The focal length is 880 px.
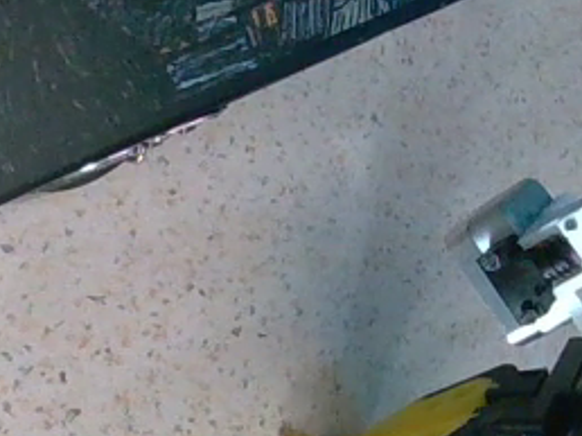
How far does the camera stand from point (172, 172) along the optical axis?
0.943ft

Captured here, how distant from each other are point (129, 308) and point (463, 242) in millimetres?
103

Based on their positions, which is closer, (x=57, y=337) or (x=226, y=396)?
(x=57, y=337)

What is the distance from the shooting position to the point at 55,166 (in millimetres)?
158

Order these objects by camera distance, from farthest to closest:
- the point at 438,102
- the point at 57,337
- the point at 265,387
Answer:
the point at 438,102 > the point at 265,387 > the point at 57,337

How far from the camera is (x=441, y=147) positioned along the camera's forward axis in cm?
39.6

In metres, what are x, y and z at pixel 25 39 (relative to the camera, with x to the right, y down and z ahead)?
(-0.048, -0.032, 0.155)

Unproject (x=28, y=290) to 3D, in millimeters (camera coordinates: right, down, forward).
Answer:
(-76, 21, 246)

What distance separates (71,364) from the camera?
0.836 ft

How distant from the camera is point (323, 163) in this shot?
1.120 feet

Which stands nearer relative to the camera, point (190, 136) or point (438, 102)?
point (190, 136)

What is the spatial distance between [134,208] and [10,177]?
12.4 cm

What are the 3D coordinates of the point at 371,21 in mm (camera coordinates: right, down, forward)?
(19, -48, 227)

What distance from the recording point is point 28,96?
15.4 centimetres

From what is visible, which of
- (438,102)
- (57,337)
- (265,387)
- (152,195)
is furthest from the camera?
(438,102)

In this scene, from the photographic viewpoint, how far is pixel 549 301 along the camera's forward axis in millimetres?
264

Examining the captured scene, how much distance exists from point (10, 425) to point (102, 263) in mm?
57

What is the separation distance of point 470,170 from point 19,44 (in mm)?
288

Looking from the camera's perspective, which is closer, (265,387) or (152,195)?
(152,195)

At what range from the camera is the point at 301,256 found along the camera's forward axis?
330 millimetres

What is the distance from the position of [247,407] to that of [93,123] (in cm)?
16.7

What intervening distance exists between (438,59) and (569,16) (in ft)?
0.393

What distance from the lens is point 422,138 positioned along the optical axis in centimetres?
38.7
